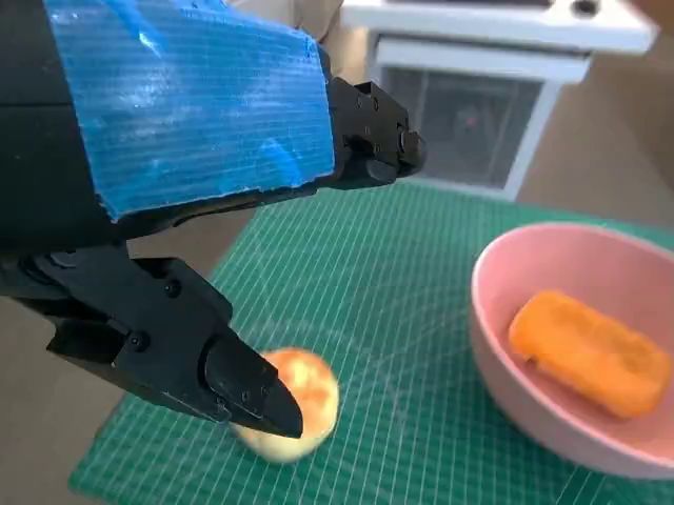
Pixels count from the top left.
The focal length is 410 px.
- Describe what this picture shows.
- A black gripper with blue tape on it is over a green mat, next to a round bun and a pink bowl holding an orange oblong item, with a white and grey oven-like object behind.
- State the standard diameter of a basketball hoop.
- 18 inches (about 46 cm)
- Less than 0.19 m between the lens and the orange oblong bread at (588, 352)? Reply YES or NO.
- NO
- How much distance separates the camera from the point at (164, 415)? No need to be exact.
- The depth is 0.31 m.
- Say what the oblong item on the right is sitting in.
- A pink bowl
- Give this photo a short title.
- Gripper reaching for a round bun
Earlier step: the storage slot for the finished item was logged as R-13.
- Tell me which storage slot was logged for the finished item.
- The storage slot was logged as R-13.
